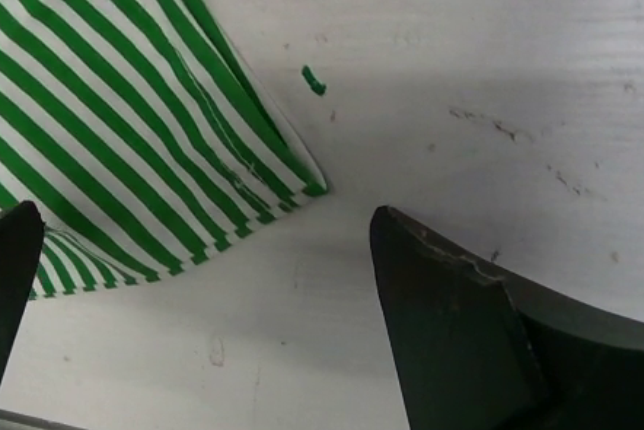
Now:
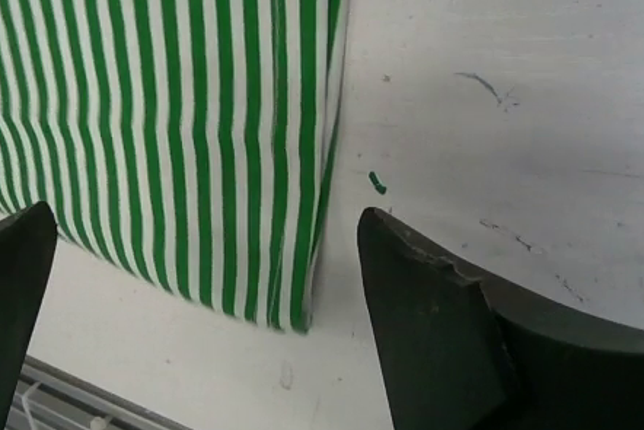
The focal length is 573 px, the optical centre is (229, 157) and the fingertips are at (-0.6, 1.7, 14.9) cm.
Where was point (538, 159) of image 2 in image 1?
[523, 15]
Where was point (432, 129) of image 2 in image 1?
out of view
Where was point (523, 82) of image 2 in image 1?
out of view
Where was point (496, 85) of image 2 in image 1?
out of view
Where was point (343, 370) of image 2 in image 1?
[286, 333]
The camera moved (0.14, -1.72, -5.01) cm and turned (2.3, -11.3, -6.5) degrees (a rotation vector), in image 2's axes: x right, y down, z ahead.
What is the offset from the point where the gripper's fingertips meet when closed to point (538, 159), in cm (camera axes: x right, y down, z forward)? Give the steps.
In image 1: (523, 15)
Lens distortion: small
Without the rotation = (523, 15) rotated by (-2.3, 11.3, 6.5) degrees = (696, 67)
Parallax in x = 696 - 538 = 158 px
Pixels from centre = 696 - 229 = 467 px
Depth = (focal length * move right - pixels from centre * move ahead) / parallax = (573 * 0.14 - 467 * (-5.01)) / 158 = (80.22 - (-2339.67)) / 158 = 2419.89 / 158 = 15.3 cm
Right of the camera = (x - centre x) * depth / focal length = (538 - 229) * 15.3 / 573 = 8.3 cm
Down from the camera = (y - centre y) * depth / focal length = (159 - 157) * 15.3 / 573 = 0.1 cm
From the fingertips = (right, down, depth) - fingertips = (8.3, 0.1, 15.3) - (-0.6, 1.7, 14.9) = (8.9, -1.6, 0.4) cm
Would the fingertips close on that exact spot? no
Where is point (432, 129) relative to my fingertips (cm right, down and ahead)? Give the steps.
In image 1: out of view, so can't triangulate
Depth by eye: about 16.7 cm
Right of the camera = (x - centre x) * depth / focal length = (432 - 229) * 16.7 / 573 = 5.9 cm
Down from the camera = (y - centre y) * depth / focal length = (129 - 157) * 16.7 / 573 = -0.8 cm
From the fingertips = (right, down, depth) - fingertips = (5.9, -0.8, 16.7) - (-0.6, 1.7, 14.9) = (6.5, -2.5, 1.8) cm
Would the fingertips close on that exact spot? no
